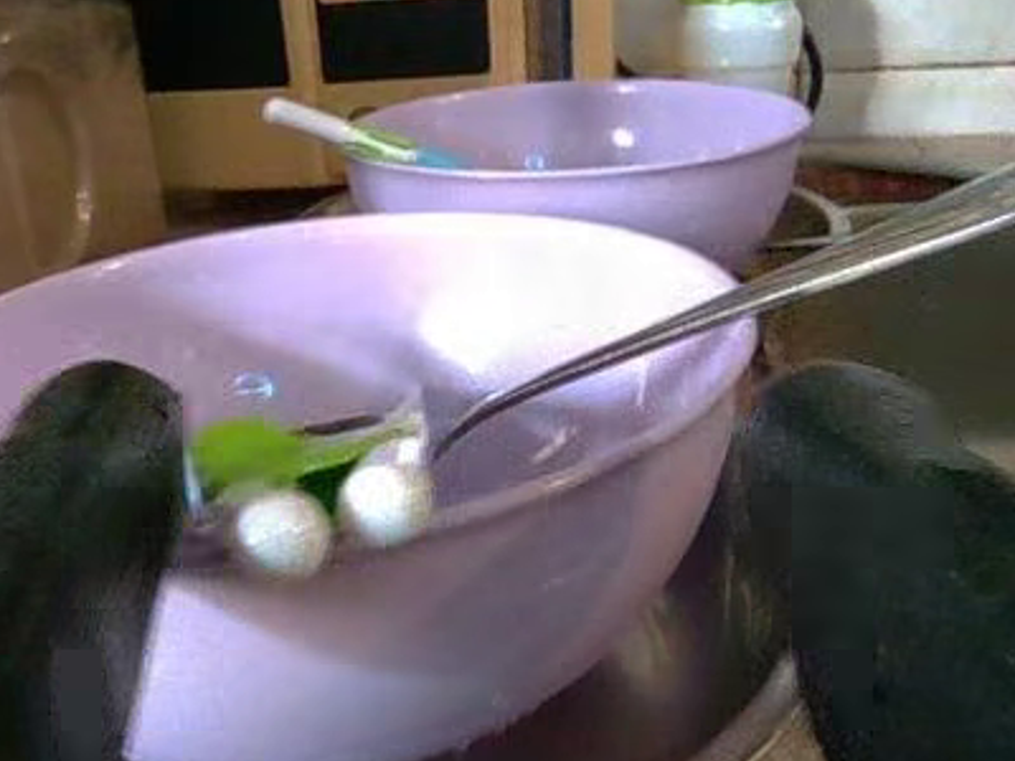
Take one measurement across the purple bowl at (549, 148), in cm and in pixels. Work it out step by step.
Physical size ≈ 13.8 cm
Endpoints: (365, 120), (789, 185)
Apparent size = √((789 − 365)² + (185 − 120)²) = 429 px
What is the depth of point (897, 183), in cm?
46.7
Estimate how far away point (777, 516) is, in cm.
9.2
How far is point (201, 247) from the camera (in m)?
0.235
